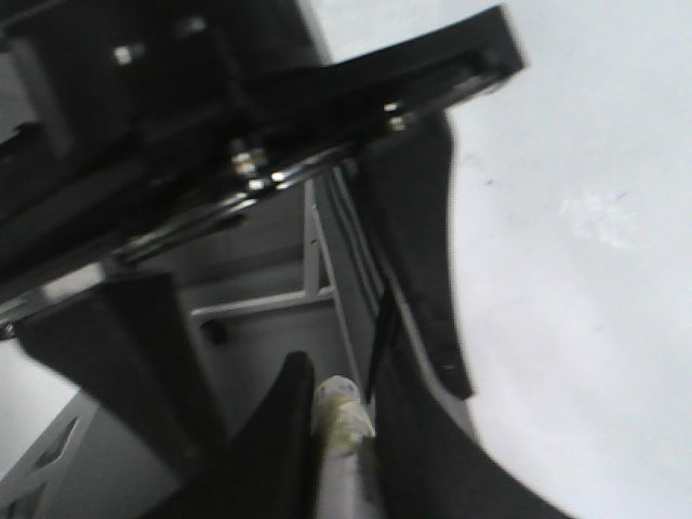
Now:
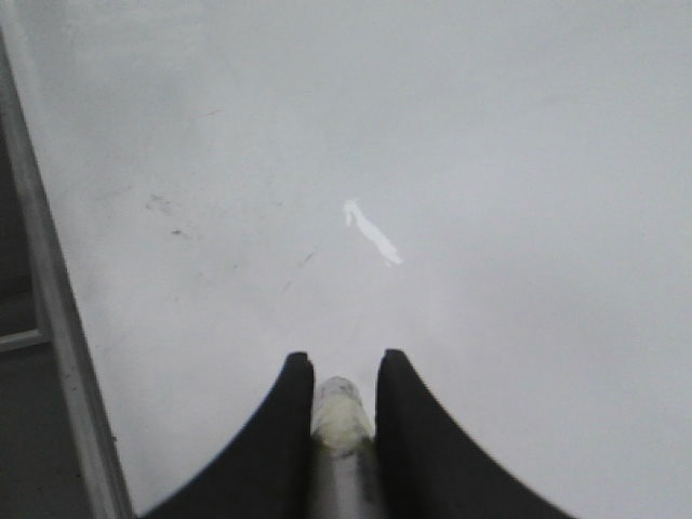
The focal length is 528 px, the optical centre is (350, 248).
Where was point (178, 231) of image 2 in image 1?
[491, 181]
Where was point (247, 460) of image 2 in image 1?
on the gripper
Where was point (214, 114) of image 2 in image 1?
[516, 84]
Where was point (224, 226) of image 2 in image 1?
[530, 176]
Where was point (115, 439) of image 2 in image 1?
hidden
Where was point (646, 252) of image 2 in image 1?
out of view
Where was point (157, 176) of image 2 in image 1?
[465, 140]
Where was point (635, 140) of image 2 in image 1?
out of view
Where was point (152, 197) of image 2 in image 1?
[462, 157]
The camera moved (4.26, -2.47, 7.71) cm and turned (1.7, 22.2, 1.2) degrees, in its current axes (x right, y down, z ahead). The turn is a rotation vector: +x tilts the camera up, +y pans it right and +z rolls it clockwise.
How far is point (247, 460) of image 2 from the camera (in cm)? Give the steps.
In image 1: it moves with the camera, so can't triangulate
Depth by eye ≈ 7.4 cm
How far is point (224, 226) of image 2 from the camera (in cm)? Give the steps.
In image 1: (530, 176)
Lens distortion: small
With the camera's turn undone = (530, 176) rotated by (-1.7, -22.2, -1.2) degrees = (317, 194)
Parallax in x = 317 − 224 = 93 px
Pixels from centre = 317 − 350 = -33 px
Depth = (focal length × move right − pixels from centre × move ahead) / parallax = (528 × 4.26 − (-33) × 7.71) / 93 = (2249.28 − (-254.43)) / 93 = 2503.71 / 93 = 26.9 cm
